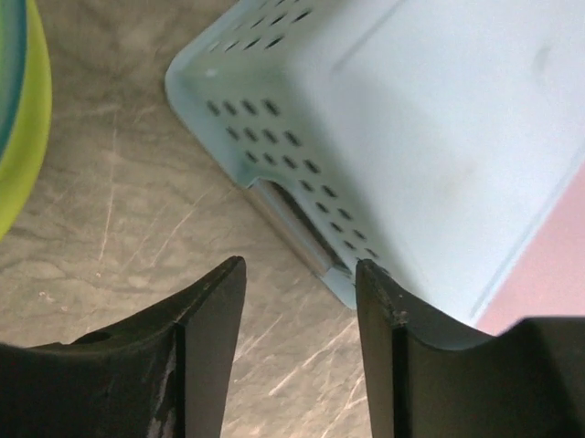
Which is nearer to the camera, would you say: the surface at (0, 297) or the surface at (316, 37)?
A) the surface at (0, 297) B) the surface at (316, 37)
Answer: B
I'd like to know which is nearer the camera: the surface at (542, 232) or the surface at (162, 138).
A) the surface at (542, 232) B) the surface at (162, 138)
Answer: B
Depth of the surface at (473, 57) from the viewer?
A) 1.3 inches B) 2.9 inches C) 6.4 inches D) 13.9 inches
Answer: C
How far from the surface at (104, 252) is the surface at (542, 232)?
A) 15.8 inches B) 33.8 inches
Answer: A
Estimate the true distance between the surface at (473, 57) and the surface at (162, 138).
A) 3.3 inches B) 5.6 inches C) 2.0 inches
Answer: B
